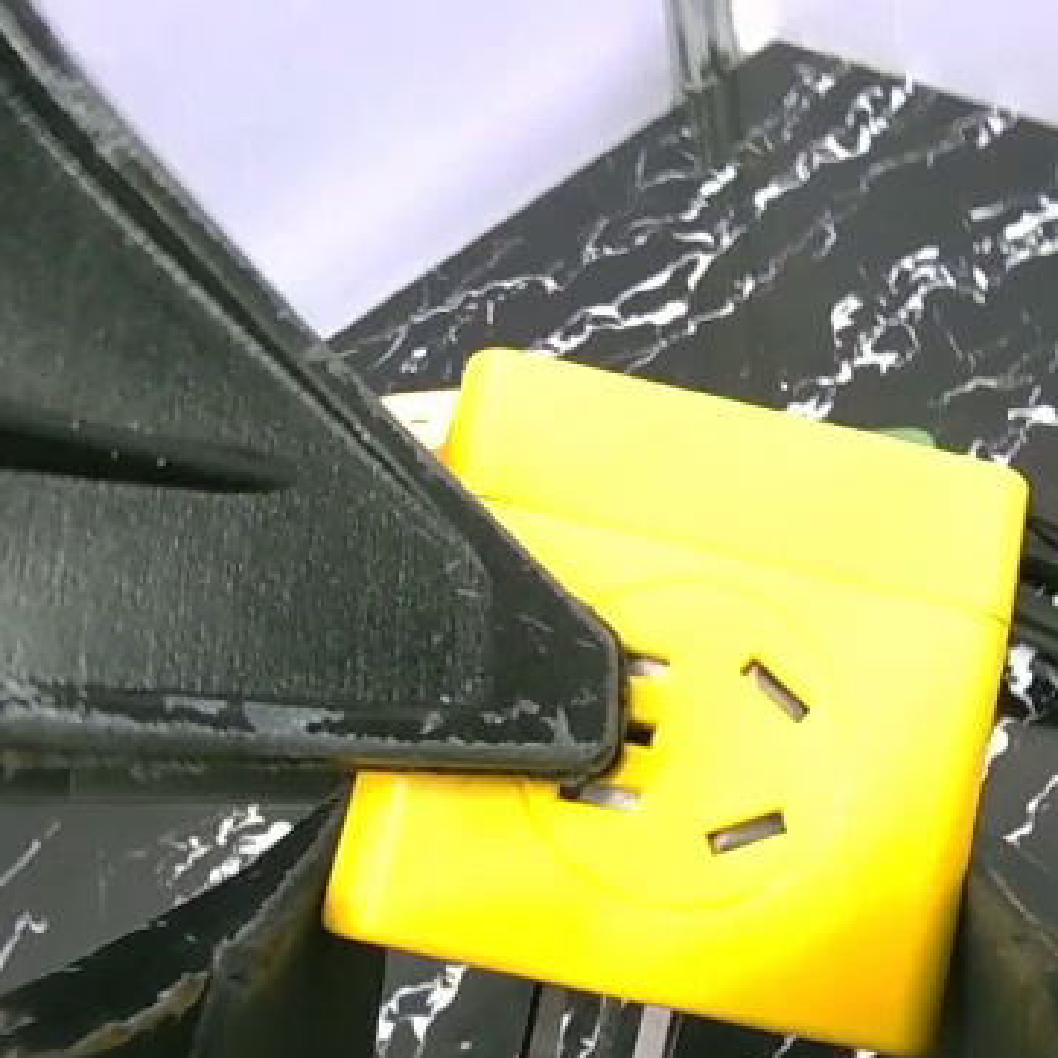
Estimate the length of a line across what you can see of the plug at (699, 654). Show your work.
True span ~ 5.6 cm
Opposite edges: (622, 997), (756, 408)
Apparent span = sqrt((756 - 622)**2 + (997 - 408)**2) = 604 px
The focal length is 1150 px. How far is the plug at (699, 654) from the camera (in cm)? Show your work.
Distance = focal length * true span / apparent span = 1150 * 5.6 / 604 = 10.7 cm
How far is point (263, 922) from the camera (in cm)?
9.8
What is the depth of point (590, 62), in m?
0.708
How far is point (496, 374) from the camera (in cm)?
11.0
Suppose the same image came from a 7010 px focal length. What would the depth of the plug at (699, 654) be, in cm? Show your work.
Distance = focal length * true span / apparent span = 7010 * 5.6 / 604 = 65.0 cm
